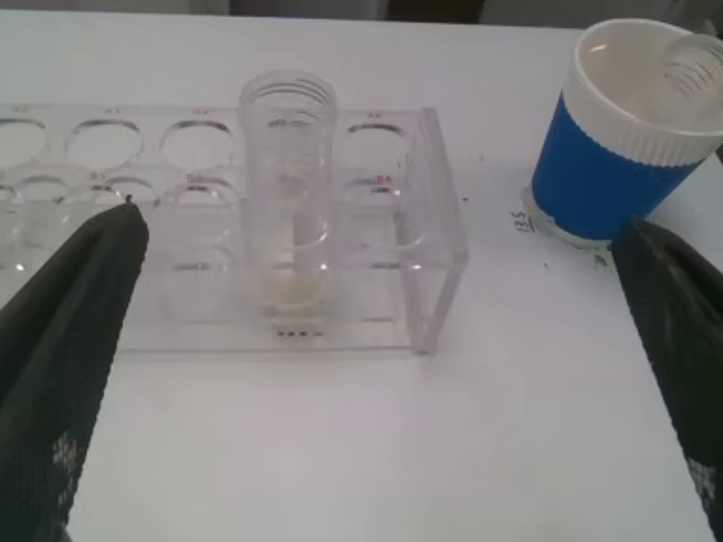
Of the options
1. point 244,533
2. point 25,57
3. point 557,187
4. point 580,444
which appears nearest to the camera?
point 244,533

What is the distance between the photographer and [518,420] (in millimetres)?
263

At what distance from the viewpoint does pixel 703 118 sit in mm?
262

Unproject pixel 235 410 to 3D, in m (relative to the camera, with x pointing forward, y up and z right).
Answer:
(0.248, -0.057, -0.052)

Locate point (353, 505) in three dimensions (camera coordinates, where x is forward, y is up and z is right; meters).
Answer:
(0.235, -0.089, -0.003)

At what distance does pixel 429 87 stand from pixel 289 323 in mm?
189

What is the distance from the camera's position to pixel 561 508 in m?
0.246

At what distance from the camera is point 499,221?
0.323m

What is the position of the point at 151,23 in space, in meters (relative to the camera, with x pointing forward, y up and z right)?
(0.377, 0.157, -0.133)

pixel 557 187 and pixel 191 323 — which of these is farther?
pixel 557 187

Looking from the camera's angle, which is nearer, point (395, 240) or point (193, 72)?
point (395, 240)

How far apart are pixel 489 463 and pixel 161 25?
319 millimetres

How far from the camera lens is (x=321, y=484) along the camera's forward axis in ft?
0.779

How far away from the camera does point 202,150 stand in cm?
24.5

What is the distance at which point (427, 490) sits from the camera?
242mm

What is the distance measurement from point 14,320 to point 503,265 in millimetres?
252

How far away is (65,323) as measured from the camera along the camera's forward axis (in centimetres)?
8.7

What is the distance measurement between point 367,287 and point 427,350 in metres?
0.039

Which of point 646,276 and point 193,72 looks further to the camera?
point 193,72

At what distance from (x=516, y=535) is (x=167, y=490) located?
13.3 centimetres

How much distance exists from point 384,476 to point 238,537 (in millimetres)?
59

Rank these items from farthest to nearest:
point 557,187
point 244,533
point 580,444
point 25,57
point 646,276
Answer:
1. point 25,57
2. point 557,187
3. point 580,444
4. point 244,533
5. point 646,276

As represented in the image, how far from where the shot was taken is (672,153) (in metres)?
0.256
